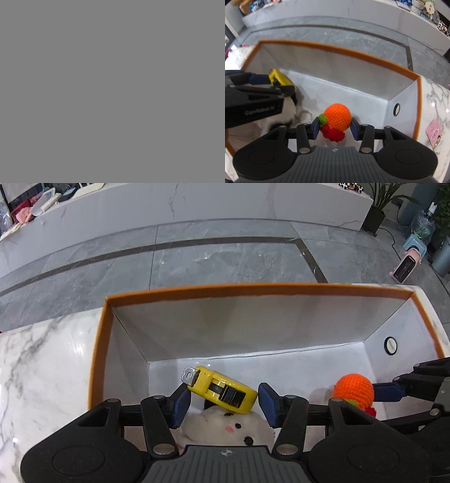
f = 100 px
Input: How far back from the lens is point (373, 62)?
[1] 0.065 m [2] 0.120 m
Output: 2
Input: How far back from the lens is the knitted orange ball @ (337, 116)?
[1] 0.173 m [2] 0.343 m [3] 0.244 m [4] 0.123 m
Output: 4
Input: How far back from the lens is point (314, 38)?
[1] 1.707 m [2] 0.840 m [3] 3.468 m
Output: 2
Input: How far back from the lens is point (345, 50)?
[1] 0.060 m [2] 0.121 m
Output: 2
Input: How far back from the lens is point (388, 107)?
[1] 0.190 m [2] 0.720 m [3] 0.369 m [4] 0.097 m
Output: 1
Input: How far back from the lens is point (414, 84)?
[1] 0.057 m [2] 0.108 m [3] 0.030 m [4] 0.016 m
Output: 2
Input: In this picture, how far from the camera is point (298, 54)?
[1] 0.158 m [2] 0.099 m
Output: 1
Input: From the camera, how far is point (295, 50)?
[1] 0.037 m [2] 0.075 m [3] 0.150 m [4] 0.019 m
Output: 3
